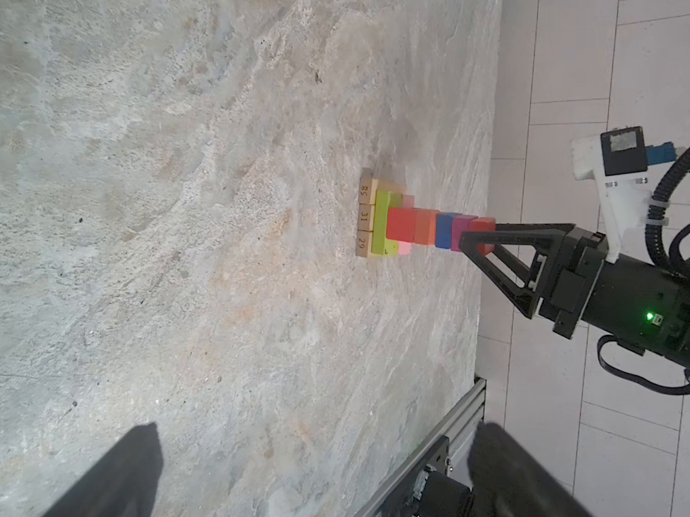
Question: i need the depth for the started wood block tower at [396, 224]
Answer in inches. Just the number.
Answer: 16.1

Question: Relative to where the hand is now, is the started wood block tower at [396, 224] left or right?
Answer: right

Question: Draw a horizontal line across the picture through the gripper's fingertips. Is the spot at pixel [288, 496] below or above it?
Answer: below

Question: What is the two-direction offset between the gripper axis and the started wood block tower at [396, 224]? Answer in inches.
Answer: right 3.3; down 4.4

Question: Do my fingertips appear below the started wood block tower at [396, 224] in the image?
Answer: yes

